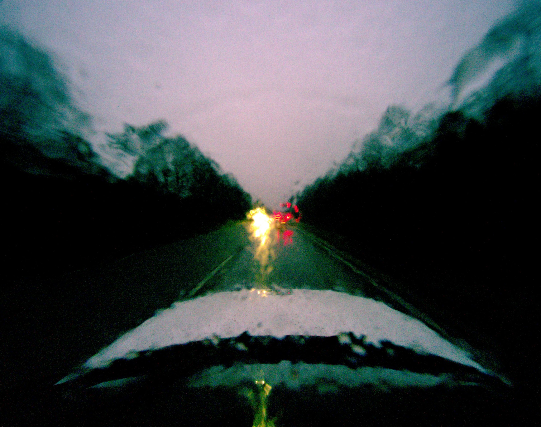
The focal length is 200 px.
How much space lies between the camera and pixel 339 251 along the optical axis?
8.35 meters

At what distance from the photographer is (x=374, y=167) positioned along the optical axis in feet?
70.8

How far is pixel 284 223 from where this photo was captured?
74.8 ft

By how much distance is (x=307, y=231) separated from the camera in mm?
17184

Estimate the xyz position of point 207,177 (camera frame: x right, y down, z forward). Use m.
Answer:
(-10.65, -5.60, 32.52)

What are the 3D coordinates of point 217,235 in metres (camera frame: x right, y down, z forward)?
(-4.04, 1.63, 14.45)

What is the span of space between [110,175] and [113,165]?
4.77 ft

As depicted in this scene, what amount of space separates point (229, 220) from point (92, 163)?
85.3 feet

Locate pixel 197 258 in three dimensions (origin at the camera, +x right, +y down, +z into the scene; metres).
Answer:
(-2.68, 1.59, 7.04)

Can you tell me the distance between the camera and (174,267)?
596 cm

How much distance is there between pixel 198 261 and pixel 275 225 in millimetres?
16585

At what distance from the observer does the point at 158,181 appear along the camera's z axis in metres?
18.1

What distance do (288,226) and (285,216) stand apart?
47.8 inches

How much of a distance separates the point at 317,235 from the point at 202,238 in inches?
290

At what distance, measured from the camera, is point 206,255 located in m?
7.54

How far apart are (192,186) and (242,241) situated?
49.6 ft

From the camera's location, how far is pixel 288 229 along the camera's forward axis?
22816mm

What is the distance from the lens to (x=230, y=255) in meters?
7.43
